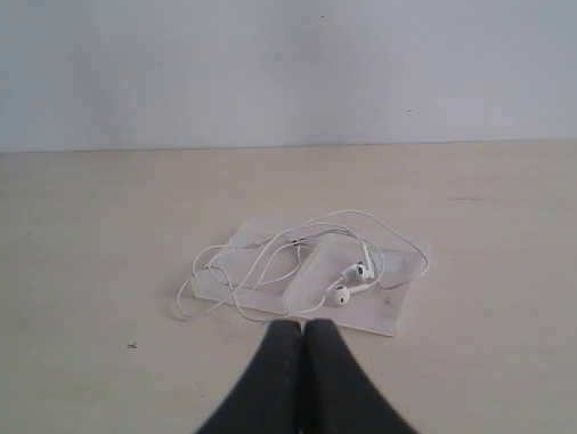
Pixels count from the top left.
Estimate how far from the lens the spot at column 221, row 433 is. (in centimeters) Approx. 8 cm
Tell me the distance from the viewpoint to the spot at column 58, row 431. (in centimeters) Approx. 41 cm
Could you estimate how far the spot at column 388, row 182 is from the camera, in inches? Approx. 25 in
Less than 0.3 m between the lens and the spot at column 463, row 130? Nope
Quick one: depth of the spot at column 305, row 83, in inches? Approx. 28 in
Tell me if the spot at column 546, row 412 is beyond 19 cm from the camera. Yep
